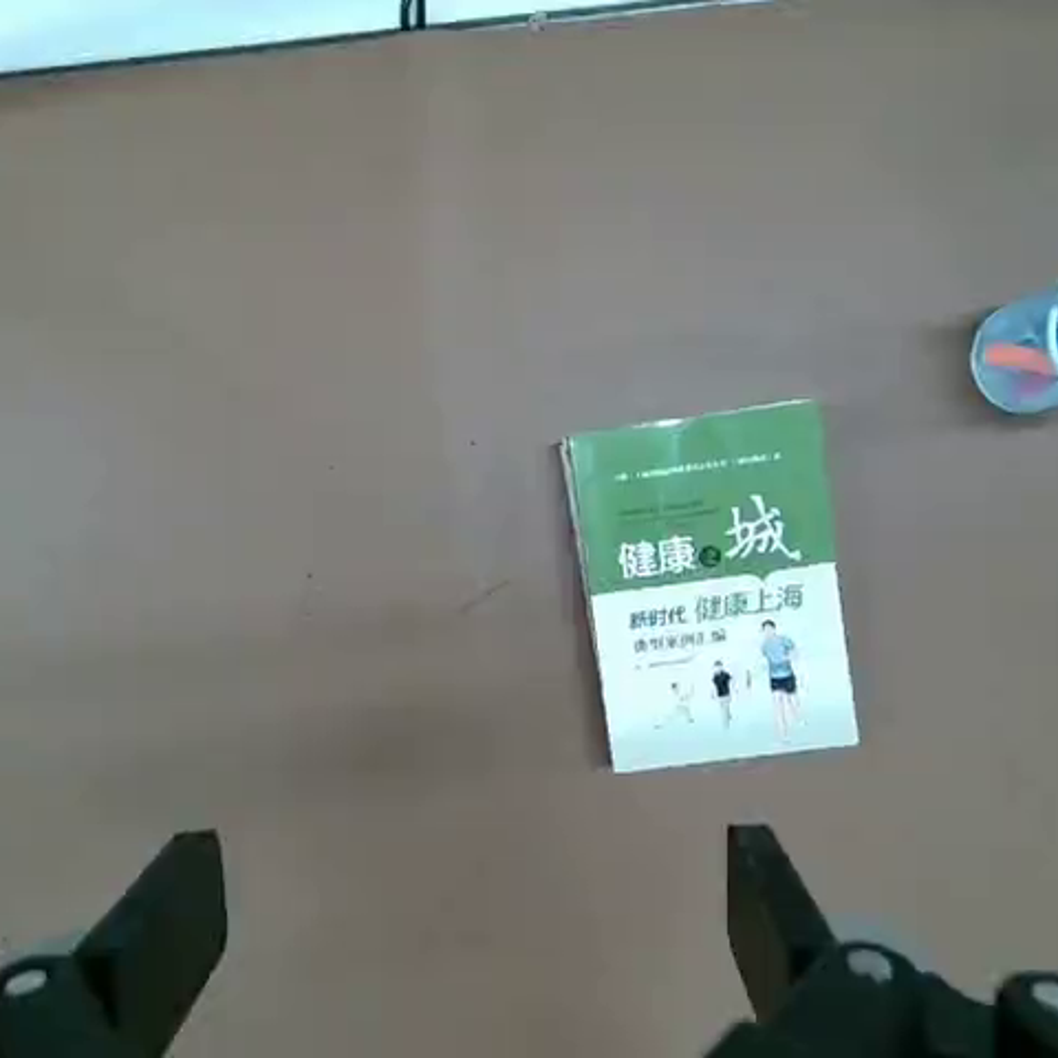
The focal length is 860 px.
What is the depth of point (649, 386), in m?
0.63
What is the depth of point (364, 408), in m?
0.63
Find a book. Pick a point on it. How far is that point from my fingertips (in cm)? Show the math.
Where the fingertips would meet: pixel (482, 831), depth ≈ 15.6 cm
Book: pixel (699, 516), depth ≈ 59.2 cm
Ahead = object depth - fingertip depth = 59.2 - 15.6 = 43.6 cm
Right of the fingertips ≈ 12.6 cm
Down from the fingertips ≈ -6.6 cm
Distance = sqrt(ahead^2 + right^2 + down^2) = sqrt(43.6^2 + 12.6^2 + (-6.6)^2) = 45.9 cm
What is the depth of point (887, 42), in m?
0.62
